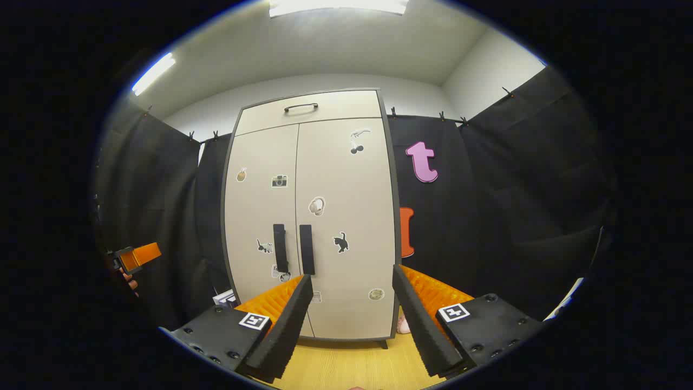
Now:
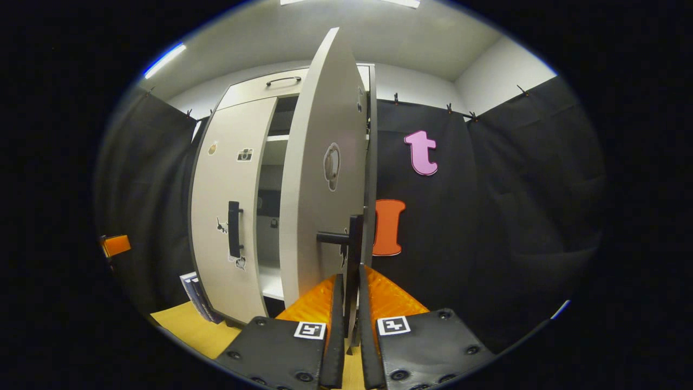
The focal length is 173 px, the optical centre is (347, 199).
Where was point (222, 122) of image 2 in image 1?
[245, 149]
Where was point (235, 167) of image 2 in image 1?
[271, 193]
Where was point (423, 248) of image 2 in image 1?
[433, 248]
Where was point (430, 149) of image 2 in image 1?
[429, 158]
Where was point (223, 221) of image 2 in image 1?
[265, 242]
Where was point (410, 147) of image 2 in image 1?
[411, 158]
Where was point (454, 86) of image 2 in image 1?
[442, 91]
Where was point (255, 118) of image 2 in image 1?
[281, 145]
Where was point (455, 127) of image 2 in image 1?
[449, 134]
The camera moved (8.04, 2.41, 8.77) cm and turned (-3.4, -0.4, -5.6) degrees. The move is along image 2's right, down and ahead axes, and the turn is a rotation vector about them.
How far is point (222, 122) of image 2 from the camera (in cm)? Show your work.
Same point in image 1: (245, 149)
Lens distortion: too large to triangulate
Depth by eye ≈ 40.1 cm
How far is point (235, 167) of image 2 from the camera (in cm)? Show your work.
Same point in image 1: (271, 193)
Lens distortion: too large to triangulate
Depth by eye ≈ 37.9 cm
